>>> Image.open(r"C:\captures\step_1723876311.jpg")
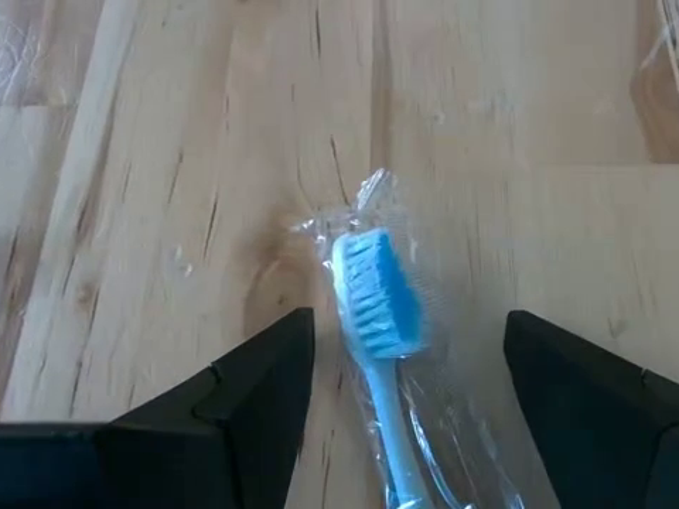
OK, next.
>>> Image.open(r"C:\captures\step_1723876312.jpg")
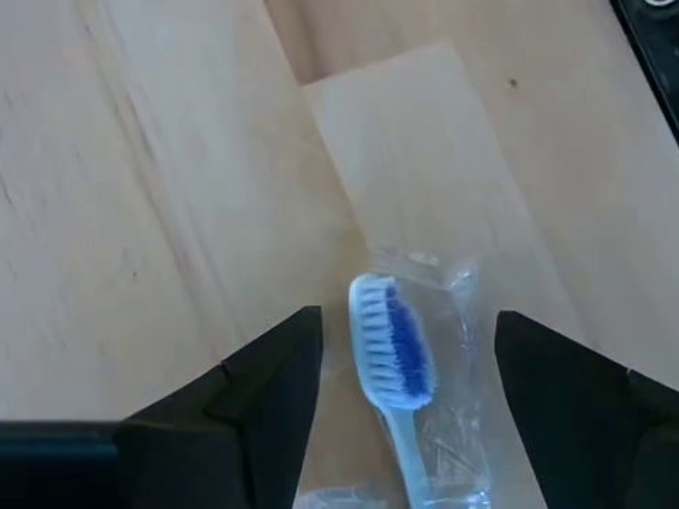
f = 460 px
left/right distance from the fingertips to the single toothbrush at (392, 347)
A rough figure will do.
left 5 mm
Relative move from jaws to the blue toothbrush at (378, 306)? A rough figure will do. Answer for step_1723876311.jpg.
left 8 mm, up 11 mm and back 6 mm
